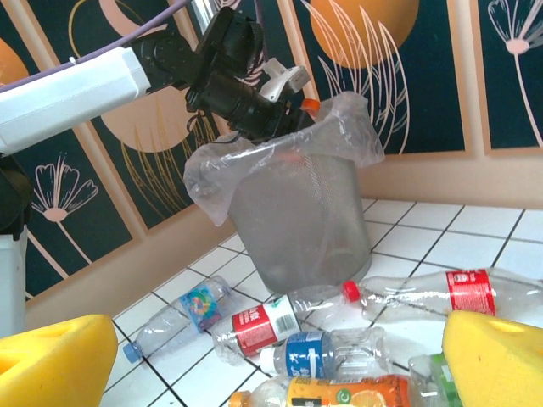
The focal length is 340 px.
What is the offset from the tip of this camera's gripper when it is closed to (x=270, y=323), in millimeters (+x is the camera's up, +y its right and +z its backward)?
(-129, -4, -377)

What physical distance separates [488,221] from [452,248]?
3.81 inches

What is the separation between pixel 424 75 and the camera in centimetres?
61.4

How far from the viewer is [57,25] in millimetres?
691

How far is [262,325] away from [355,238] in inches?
8.21

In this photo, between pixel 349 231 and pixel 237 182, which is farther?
pixel 349 231

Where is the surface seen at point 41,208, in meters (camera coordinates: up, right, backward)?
(-0.002, -0.482, -0.695)

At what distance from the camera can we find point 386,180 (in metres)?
0.783

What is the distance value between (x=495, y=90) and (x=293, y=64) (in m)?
0.433

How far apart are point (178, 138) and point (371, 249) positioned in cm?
56.7

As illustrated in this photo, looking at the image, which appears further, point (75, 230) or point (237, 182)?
point (75, 230)

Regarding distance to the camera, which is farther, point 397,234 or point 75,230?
point 75,230

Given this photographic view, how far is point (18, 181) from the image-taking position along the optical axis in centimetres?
37.1

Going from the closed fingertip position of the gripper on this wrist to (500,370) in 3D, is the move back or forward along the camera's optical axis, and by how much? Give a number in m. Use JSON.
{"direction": "back", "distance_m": 0.023}

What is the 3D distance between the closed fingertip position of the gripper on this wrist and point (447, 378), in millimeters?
303

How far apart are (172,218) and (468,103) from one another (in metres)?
0.714

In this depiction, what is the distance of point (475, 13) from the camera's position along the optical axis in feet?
1.699

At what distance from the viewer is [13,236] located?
36.2 cm

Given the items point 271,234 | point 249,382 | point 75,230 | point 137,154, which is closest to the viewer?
point 249,382

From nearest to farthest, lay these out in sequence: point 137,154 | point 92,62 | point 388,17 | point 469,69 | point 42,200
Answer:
1. point 92,62
2. point 469,69
3. point 388,17
4. point 42,200
5. point 137,154

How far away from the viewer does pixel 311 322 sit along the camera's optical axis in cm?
49.2

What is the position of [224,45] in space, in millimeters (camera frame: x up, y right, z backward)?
(206, -60, -424)

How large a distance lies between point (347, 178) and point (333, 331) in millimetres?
225

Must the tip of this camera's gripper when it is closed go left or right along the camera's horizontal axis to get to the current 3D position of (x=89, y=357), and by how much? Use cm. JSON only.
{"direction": "left", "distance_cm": 4.6}

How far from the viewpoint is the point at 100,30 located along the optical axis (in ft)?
2.441

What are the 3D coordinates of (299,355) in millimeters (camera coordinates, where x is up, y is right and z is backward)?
(-176, 34, -394)

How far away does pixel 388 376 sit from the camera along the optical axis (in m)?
0.335
